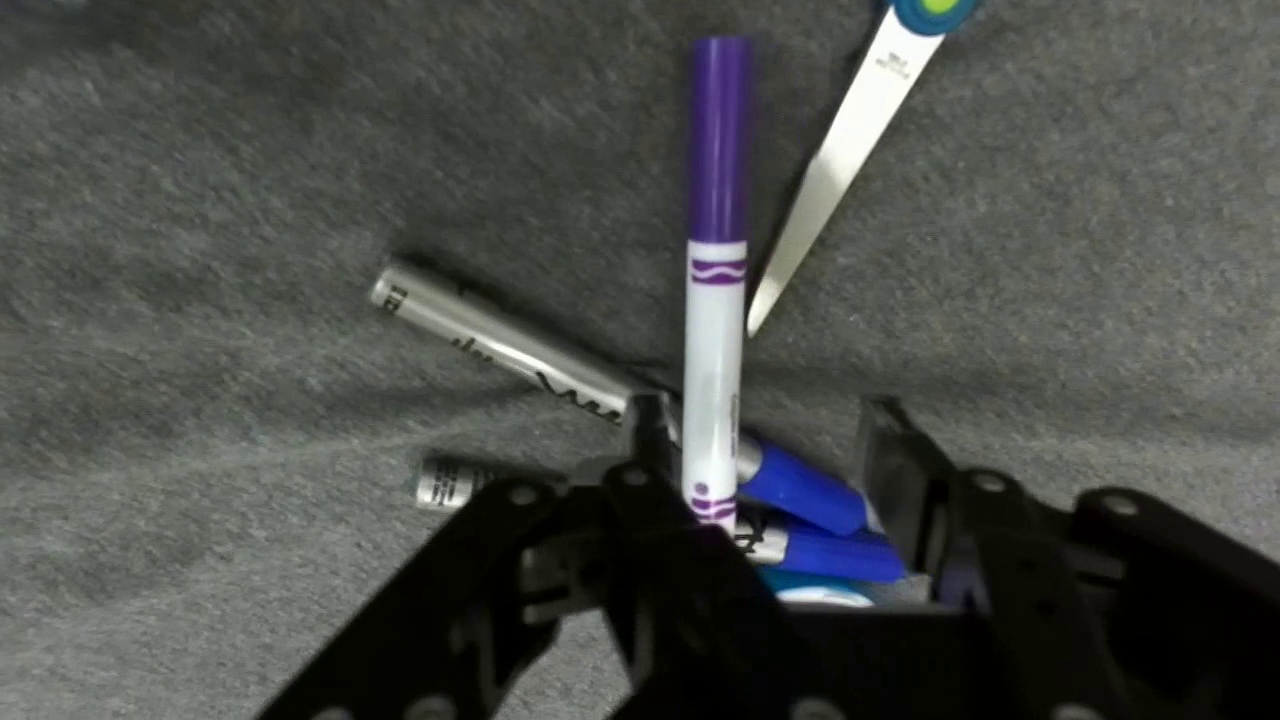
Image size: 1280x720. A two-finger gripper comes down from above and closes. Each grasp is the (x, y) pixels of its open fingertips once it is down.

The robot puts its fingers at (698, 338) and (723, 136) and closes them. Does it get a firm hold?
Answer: No

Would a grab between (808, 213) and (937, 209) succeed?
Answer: No

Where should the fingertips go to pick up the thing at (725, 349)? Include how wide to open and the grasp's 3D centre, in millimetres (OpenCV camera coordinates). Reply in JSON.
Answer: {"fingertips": [[639, 290], [771, 283]], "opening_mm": 36, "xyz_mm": [18, -20, 194]}

